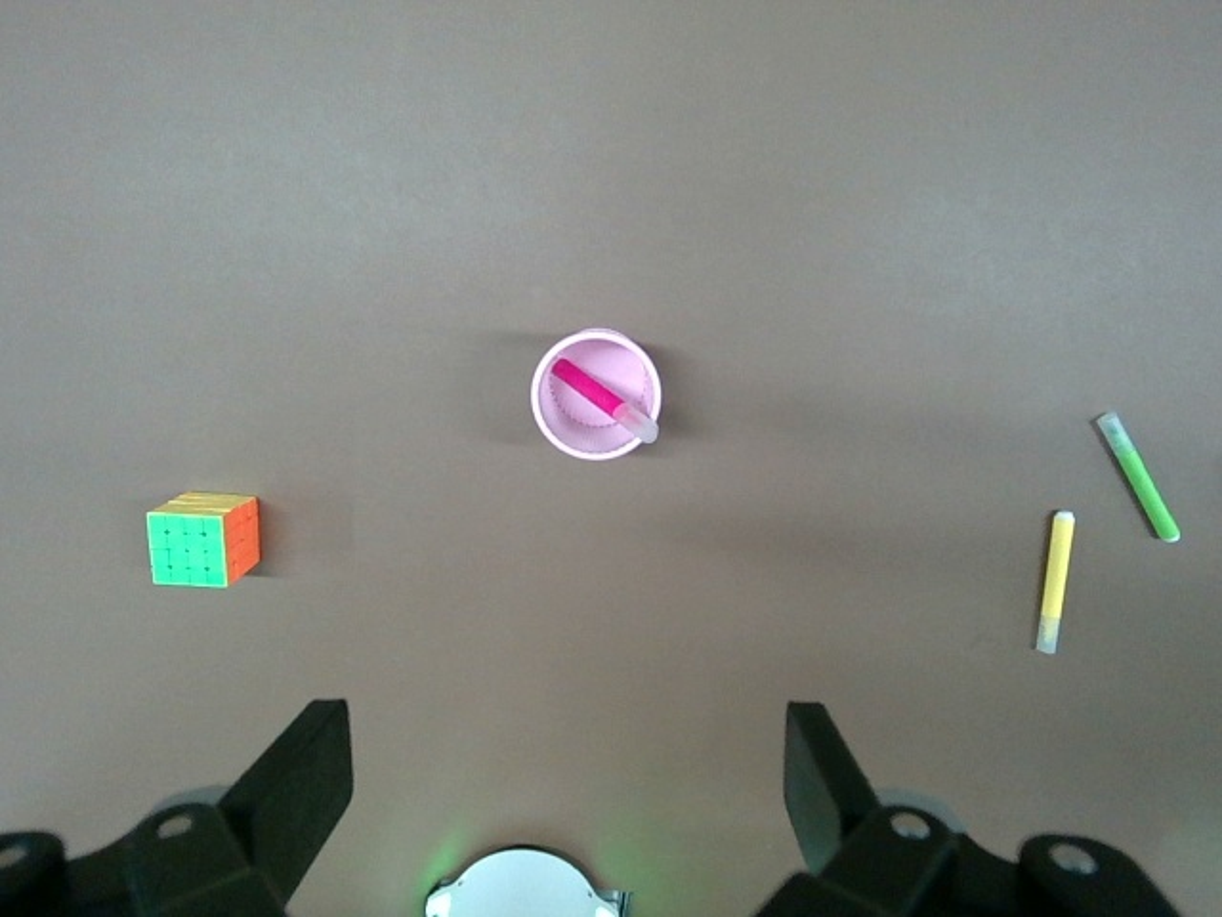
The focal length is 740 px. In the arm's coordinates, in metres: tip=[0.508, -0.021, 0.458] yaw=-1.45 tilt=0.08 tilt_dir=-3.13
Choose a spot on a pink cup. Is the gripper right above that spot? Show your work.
Pink cup: at (592, 430)
Going straight down, the gripper lands at: (609, 448)
Gap right in the picture: about -0.013 m
Gap up in the picture: about 0.018 m
Picture right, in the arm's axes = (cos(yaw), sin(yaw)) = (cos(-1.45), sin(-1.45)) = (0.121, -0.993)
Picture up, in the arm's axes = (-sin(yaw), cos(yaw)) = (0.993, 0.121)
Move = gap right * picture right + gap up * picture up = -0.013 * (0.121, -0.993) + 0.018 * (0.993, 0.121) = (0.016, 0.015) m
Goal = tip + move = (0.508, -0.021) + (0.016, 0.015) = (0.524, -0.006) m
Length of the move = sqrt(0.016^2 + 0.015^2) = 0.022 m
Lined up (within 0.02 m)? 0.022 >= 0.02, so no
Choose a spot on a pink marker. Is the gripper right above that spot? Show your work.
Pink marker: at (596, 392)
Going straight down, the gripper lands at: (609, 448)
Gap right in the picture: about -0.007 m
Gap up in the picture: about 0.051 m
Picture right, in the arm's axes = (cos(yaw), sin(yaw)) = (cos(-1.45), sin(-1.45)) = (0.121, -0.993)
Picture up, in the arm's axes = (-sin(yaw), cos(yaw)) = (0.993, 0.121)
Move = gap right * picture right + gap up * picture up = -0.007 * (0.121, -0.993) + 0.051 * (0.993, 0.121) = (0.050, 0.013) m
Goal = tip + move = (0.508, -0.021) + (0.050, 0.013) = (0.558, -0.008) m
Length of the move = sqrt(0.050^2 + 0.013^2) = 0.052 m
Lined up (within 0.02 m)? 0.052 >= 0.02, so no
